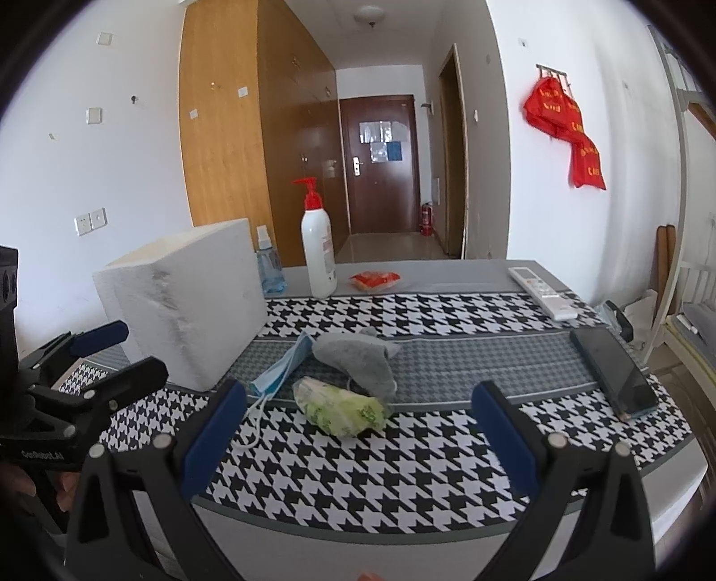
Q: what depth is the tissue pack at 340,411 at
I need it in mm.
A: Approximately 203 mm
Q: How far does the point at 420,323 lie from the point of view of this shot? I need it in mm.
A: Approximately 371 mm
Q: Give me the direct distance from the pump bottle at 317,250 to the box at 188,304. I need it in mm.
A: Approximately 229 mm
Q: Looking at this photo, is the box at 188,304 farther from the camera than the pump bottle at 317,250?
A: No
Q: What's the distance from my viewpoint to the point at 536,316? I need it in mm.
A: Approximately 354 mm
